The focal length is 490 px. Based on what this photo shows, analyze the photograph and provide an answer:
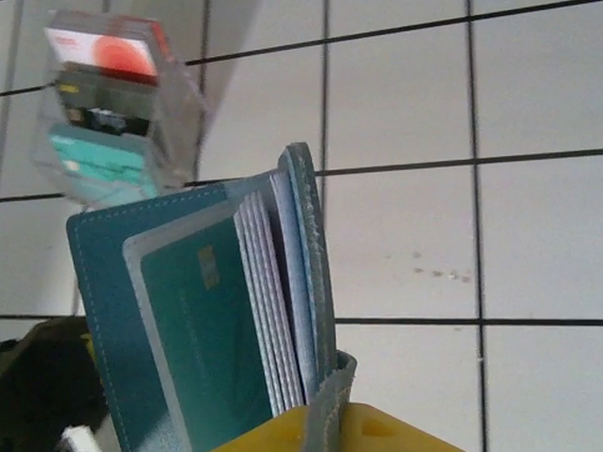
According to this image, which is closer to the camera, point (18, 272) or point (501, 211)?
point (501, 211)

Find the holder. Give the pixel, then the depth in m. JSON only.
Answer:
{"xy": [109, 287], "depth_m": 0.146}

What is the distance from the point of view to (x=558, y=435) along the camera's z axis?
0.853ft

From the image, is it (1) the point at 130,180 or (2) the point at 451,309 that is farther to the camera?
(1) the point at 130,180

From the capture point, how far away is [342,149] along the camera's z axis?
340 mm

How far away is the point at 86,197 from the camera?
0.392 m

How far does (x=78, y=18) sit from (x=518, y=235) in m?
0.317

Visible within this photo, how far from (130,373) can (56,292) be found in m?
0.285

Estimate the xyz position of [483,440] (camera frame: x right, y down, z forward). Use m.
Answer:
(0.105, 0.123, 0.272)

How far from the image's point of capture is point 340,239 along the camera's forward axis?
32.6 centimetres

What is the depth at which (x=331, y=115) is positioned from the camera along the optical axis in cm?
34.9

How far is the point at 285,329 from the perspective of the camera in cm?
12.2

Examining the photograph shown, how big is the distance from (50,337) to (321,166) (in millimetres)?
206

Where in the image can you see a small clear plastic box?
[109, 113]

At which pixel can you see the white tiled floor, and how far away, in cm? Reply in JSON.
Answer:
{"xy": [568, 236], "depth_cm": 28.1}

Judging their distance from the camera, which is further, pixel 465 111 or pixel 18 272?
pixel 18 272

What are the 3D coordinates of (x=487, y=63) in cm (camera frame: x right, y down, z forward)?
(12.1, -10.5, 32.0)

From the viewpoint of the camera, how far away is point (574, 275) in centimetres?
27.6

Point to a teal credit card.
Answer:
(202, 337)

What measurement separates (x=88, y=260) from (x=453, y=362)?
0.220 metres

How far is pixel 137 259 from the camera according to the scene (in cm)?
12.9
